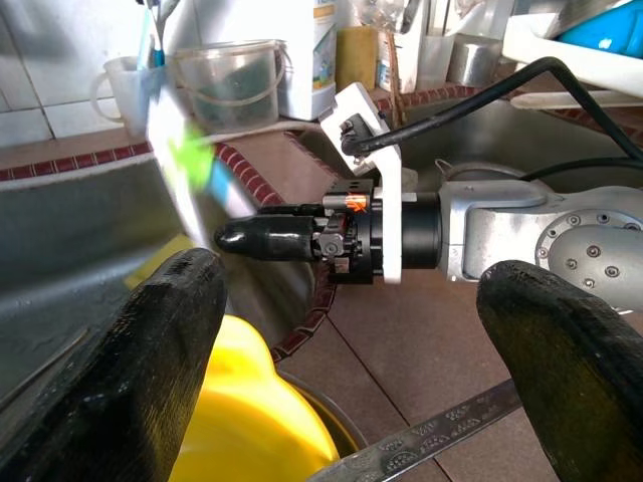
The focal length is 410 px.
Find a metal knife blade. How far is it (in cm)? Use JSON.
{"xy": [422, 442], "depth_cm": 12.3}
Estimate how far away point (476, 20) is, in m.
0.64
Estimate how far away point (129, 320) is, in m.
0.07
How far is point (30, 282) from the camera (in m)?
0.46
